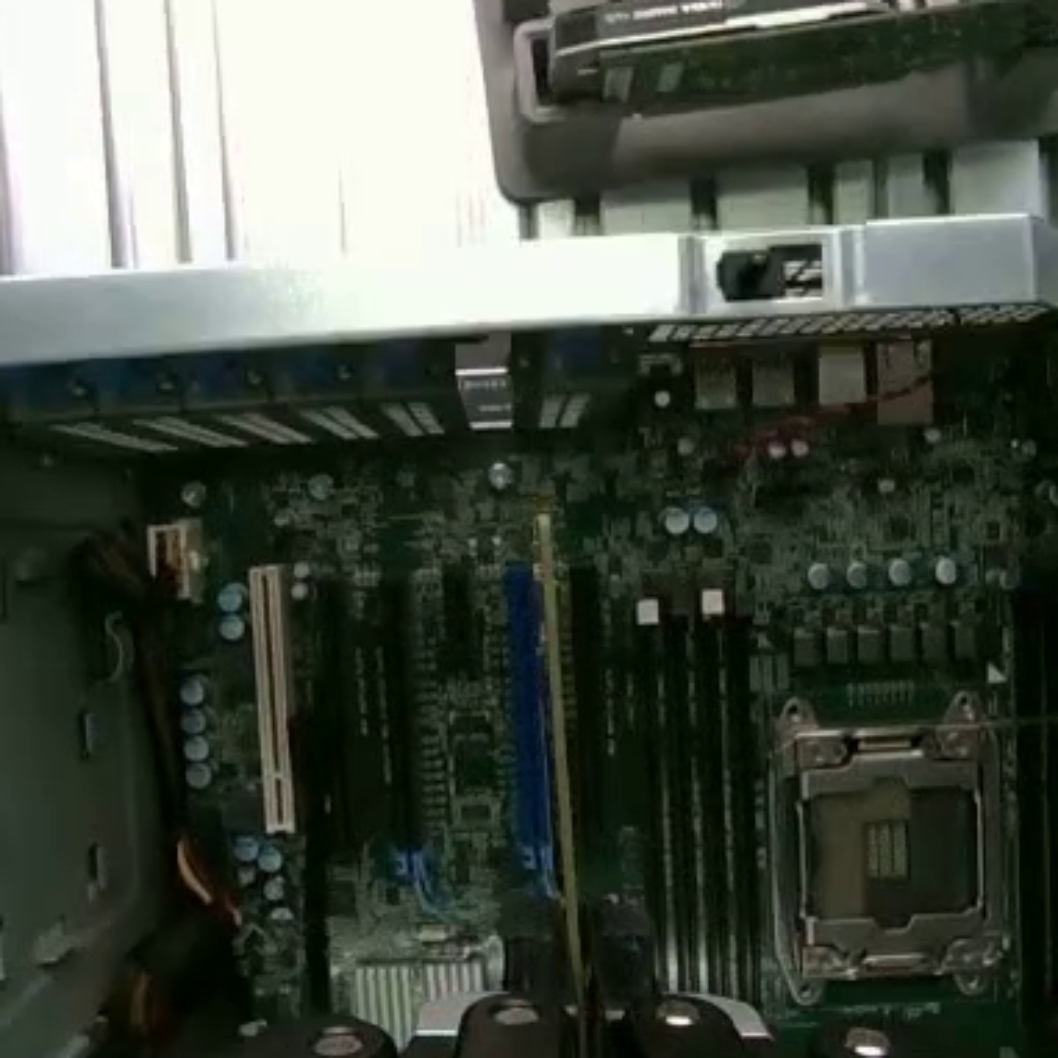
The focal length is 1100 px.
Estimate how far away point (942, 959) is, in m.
0.361
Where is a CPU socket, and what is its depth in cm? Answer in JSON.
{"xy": [889, 884], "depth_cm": 36.2}
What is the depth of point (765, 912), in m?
0.364
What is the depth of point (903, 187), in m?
0.371
